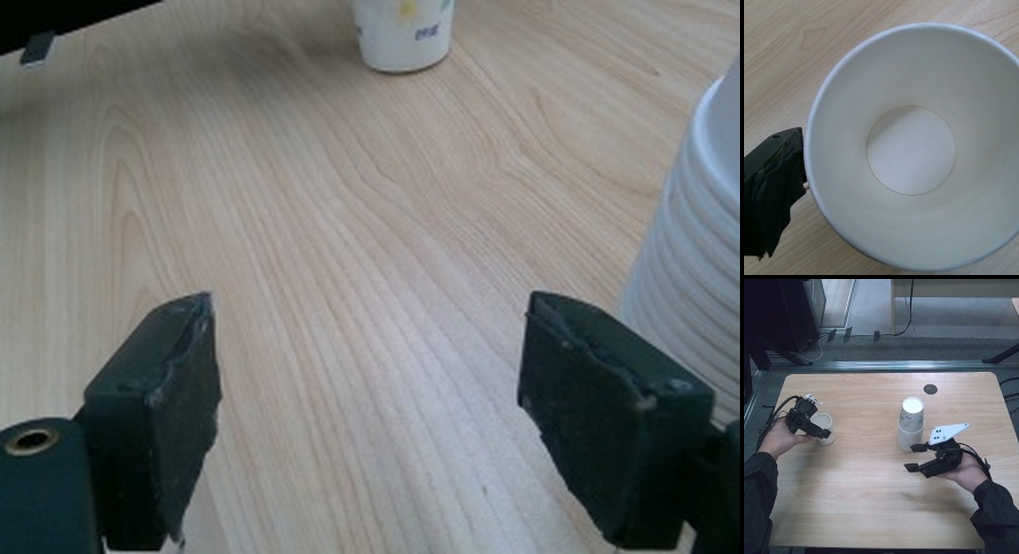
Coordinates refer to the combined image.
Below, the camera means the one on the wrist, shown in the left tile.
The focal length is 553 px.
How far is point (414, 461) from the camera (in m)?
0.181
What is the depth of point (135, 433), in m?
0.068
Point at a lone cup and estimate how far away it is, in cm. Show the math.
Location: (404, 31)
Edges: (358, 36), (452, 36)
Span in pixels = 452 - 358 = 94 px
True span ≈ 5.4 cm
Depth = focal length · true span / span in pixels = 553 · 5.4 / 94 = 31.8 cm
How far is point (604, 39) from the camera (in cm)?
31.5
